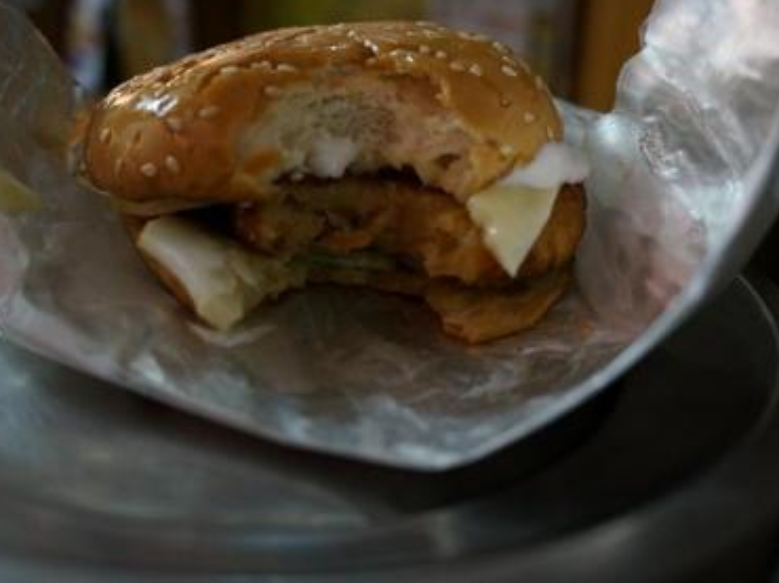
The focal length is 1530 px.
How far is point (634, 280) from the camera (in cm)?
31.9
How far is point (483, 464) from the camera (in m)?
0.264
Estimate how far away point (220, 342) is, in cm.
30.7
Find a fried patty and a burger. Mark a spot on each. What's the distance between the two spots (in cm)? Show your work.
Fried patty: pixel (398, 228), depth ≈ 33.4 cm
Burger: pixel (348, 173), depth ≈ 33.9 cm
Difference in the image plane ≈ 1.7 cm
Depth difference = 33.9 - 33.4 = 0.5 cm
Total distance = sqrt(difference in the image plane^2 + depth difference^2) = sqrt(1.7^2 + 0.5^2) = 1.8 cm
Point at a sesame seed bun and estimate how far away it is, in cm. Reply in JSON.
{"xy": [321, 76], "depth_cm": 32.2}
